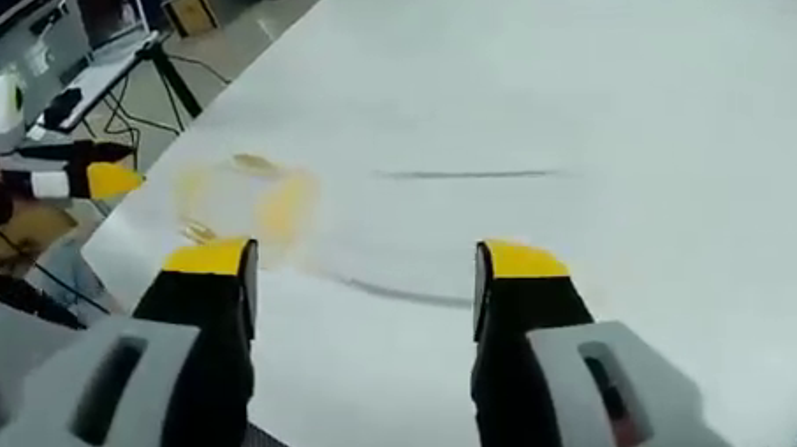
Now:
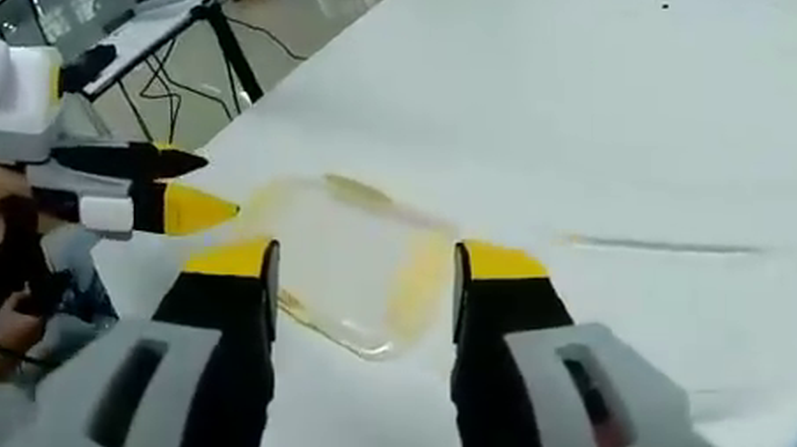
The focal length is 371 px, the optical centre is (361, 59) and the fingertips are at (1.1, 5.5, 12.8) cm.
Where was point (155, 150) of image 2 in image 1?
[92, 143]
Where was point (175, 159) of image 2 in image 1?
[107, 149]
